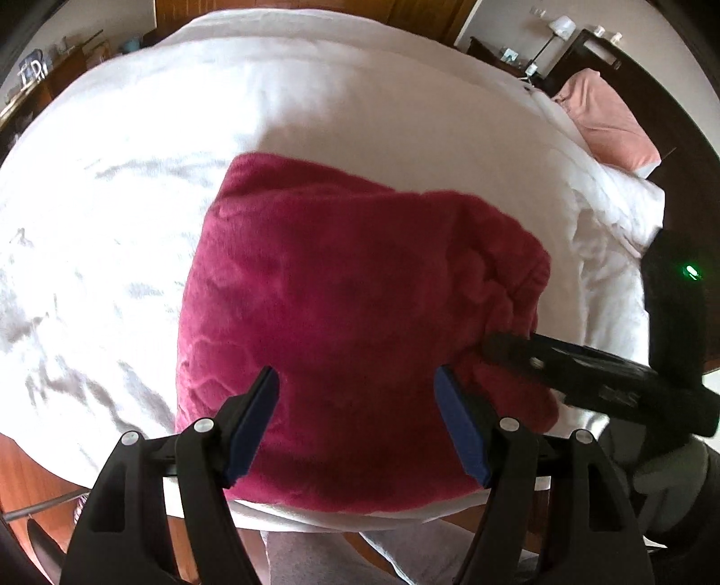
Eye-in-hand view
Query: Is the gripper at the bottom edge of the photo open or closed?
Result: It is open.
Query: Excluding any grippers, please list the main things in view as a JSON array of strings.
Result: ["bed", "white bed cover", "folded dark red plush fabric", "pink pillow", "dark headboard", "lamp", "bedside table", "wooden floor", "person's legs in grey trousers"]
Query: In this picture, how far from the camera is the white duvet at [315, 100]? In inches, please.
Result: 10.4
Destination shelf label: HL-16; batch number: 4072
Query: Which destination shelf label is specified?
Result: HL-16
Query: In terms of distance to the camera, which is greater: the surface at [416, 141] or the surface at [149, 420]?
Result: surface at [416, 141]
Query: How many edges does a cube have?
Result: Twelve edges
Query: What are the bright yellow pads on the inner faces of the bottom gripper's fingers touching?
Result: The pads on those fingers are dark blue rather than bright yellow.
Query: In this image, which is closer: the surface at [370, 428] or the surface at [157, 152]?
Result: surface at [370, 428]
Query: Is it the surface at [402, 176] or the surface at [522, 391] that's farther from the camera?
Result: surface at [402, 176]
